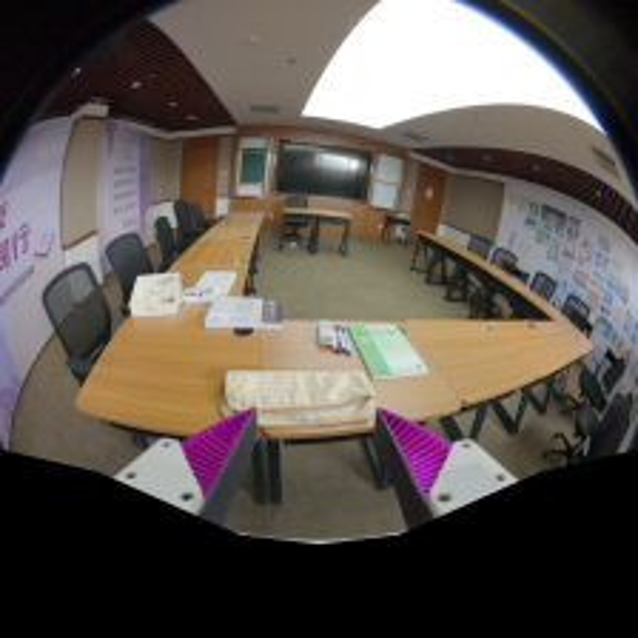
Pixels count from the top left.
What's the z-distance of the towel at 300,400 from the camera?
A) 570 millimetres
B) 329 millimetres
A) 570 millimetres
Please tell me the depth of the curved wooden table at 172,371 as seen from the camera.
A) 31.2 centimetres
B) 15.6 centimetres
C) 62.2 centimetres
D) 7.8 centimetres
C) 62.2 centimetres
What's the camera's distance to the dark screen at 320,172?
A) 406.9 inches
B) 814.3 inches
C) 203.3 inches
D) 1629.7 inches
C) 203.3 inches
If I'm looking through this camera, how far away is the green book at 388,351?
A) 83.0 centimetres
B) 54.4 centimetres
A) 83.0 centimetres
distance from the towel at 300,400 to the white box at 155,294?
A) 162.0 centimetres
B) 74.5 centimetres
B) 74.5 centimetres
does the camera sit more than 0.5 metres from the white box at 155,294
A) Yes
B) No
A) Yes
